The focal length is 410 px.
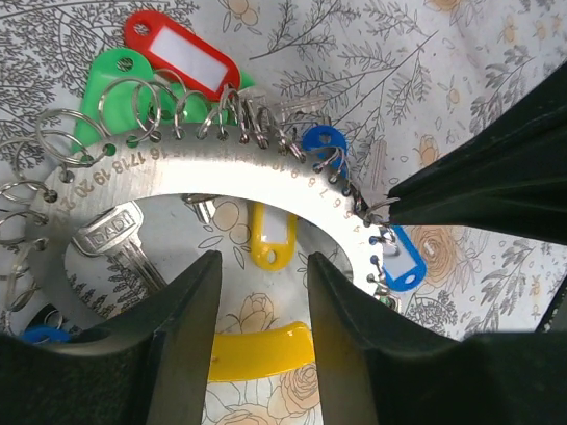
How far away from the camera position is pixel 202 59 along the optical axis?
0.529 feet

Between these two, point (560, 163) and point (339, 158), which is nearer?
point (560, 163)

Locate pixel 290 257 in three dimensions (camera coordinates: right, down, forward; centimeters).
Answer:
(0.3, 1.9, 17.7)

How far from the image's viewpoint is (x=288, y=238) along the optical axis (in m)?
0.176

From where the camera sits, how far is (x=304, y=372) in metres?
0.180

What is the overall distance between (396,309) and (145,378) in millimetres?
173

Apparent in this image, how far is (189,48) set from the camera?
0.160 metres

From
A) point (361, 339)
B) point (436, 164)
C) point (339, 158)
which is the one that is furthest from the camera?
point (339, 158)

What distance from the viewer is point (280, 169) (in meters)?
0.152

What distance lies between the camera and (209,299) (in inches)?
4.63

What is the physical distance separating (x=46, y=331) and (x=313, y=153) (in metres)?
0.112

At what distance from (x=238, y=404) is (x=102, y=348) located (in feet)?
0.384

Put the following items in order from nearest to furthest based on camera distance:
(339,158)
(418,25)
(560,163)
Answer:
1. (560,163)
2. (339,158)
3. (418,25)

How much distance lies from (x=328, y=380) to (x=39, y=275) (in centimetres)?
9.7

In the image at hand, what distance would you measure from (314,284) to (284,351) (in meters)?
0.055

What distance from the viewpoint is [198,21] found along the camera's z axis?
165 millimetres

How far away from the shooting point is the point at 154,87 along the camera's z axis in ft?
0.485

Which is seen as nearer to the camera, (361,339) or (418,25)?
(361,339)

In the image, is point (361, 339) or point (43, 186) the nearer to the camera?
point (361, 339)

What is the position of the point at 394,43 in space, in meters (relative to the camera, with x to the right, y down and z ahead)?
(0.063, -0.095, 0.227)

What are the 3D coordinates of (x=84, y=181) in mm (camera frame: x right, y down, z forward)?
(-66, -10, 131)

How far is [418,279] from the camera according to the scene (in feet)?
0.690

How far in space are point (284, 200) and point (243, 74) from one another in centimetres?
6.0
